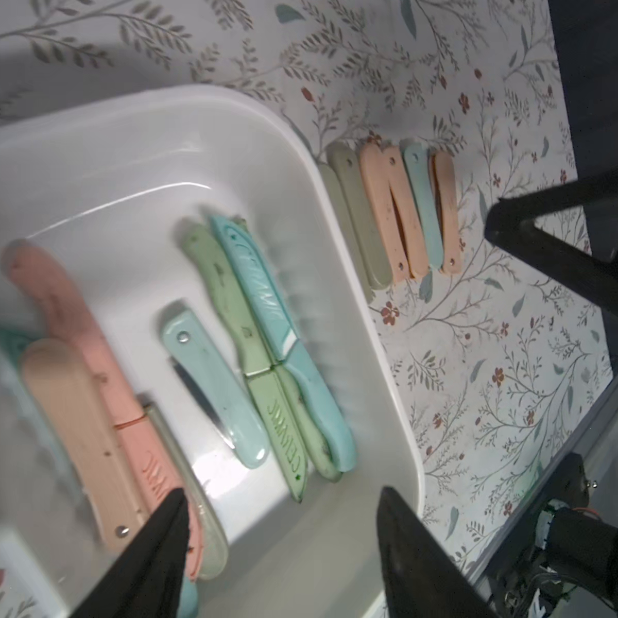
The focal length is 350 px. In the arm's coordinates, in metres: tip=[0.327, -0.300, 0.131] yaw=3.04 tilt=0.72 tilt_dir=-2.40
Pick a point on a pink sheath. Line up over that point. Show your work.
Pink sheath: at (35, 271)
Where the gripper would land: (178, 414)
Gap right in the image ≈ -0.065 m
Gap up in the image ≈ 0.069 m
Image right, in the arm's axes = (cos(yaw), sin(yaw)) = (cos(3.04), sin(3.04)) = (-0.995, 0.101)
Image up, in the arm's axes = (-sin(yaw), cos(yaw)) = (-0.101, -0.995)
Move = gap right * image right + gap up * image up = -0.065 * (-0.995, 0.101) + 0.069 * (-0.101, -0.995) = (0.058, -0.075) m
New position = tip + move = (0.327, -0.300) + (0.058, -0.075) = (0.385, -0.375) m
Length of the move = sqrt(0.058^2 + (-0.075)^2) = 0.095 m
Lined up before moving (within 0.02 m)? 0.095 >= 0.02, so no
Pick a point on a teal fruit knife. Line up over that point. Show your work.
Teal fruit knife: at (289, 353)
Where the gripper would land: (178, 414)
Gap right in the image ≈ 0.062 m
Gap up in the image ≈ 0.030 m
Image right, in the arm's axes = (cos(yaw), sin(yaw)) = (cos(3.04), sin(3.04)) = (-0.995, 0.101)
Image up, in the arm's axes = (-sin(yaw), cos(yaw)) = (-0.101, -0.995)
Move = gap right * image right + gap up * image up = 0.062 * (-0.995, 0.101) + 0.030 * (-0.101, -0.995) = (-0.065, -0.024) m
New position = tip + move = (0.327, -0.300) + (-0.065, -0.024) = (0.262, -0.324) m
Length of the move = sqrt((-0.065)^2 + (-0.024)^2) = 0.069 m
Lined up before moving (within 0.02 m)? 0.069 >= 0.02, so no
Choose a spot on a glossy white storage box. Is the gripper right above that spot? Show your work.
Glossy white storage box: at (90, 178)
Where the gripper would land: (178, 414)
Gap right in the image ≈ -0.045 m
Gap up in the image ≈ 0.107 m
Image right, in the arm's axes = (cos(yaw), sin(yaw)) = (cos(3.04), sin(3.04)) = (-0.995, 0.101)
Image up, in the arm's axes = (-sin(yaw), cos(yaw)) = (-0.101, -0.995)
Move = gap right * image right + gap up * image up = -0.045 * (-0.995, 0.101) + 0.107 * (-0.101, -0.995) = (0.034, -0.111) m
New position = tip + move = (0.327, -0.300) + (0.034, -0.111) = (0.361, -0.411) m
Length of the move = sqrt(0.034^2 + (-0.111)^2) = 0.116 m
Lined up (within 0.02 m)? 0.116 >= 0.02, so no
